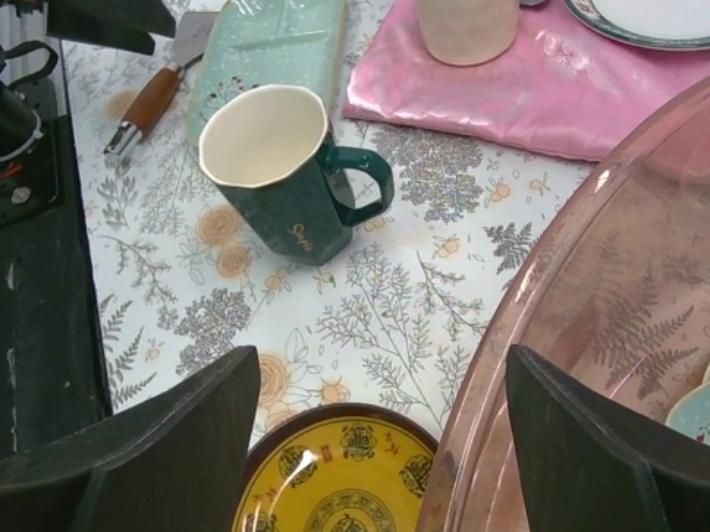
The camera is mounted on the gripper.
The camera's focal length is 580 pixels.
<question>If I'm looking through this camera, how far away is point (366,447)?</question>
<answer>I'd estimate 34.1cm.</answer>
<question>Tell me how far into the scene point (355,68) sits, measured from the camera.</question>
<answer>It's about 50.7cm away.</answer>
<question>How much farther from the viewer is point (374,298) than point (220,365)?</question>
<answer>Point (374,298) is 27.9cm farther back.</answer>
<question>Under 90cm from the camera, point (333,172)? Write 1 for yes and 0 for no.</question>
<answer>1</answer>
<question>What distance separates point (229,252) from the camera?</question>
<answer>About 46.1cm.</answer>
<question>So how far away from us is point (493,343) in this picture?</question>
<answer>20.0cm from the camera.</answer>
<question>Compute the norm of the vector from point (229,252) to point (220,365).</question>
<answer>Somewhere around 34.2cm.</answer>
